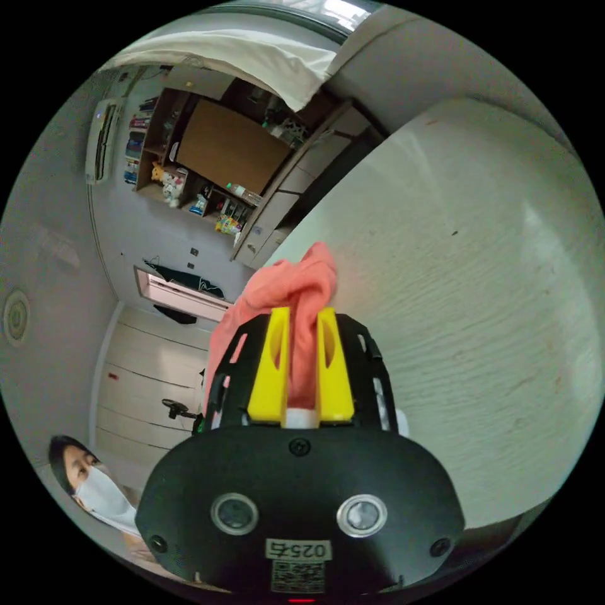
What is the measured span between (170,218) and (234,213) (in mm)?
857

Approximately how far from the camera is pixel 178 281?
88.28 inches

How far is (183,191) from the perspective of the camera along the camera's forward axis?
3.554 feet

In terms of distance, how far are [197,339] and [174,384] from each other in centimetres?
113.2

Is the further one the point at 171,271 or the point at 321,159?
the point at 171,271

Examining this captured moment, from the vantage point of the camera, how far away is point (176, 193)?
1.073 metres

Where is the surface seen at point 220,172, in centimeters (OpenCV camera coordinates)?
(-58.5, -94.0, 94.8)

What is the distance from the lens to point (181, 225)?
1.586 m

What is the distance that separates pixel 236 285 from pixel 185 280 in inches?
31.39

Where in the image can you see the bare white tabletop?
[479,302]

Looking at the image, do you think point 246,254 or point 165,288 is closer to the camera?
point 246,254

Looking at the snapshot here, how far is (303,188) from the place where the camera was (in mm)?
893

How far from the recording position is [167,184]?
3.298 feet

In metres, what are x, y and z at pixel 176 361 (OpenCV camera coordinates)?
(-2.731, 1.140, 3.118)

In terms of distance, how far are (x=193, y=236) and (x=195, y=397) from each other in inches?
127.69

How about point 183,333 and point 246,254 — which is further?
point 183,333

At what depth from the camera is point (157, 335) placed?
3.002m

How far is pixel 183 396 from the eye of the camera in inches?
115.78
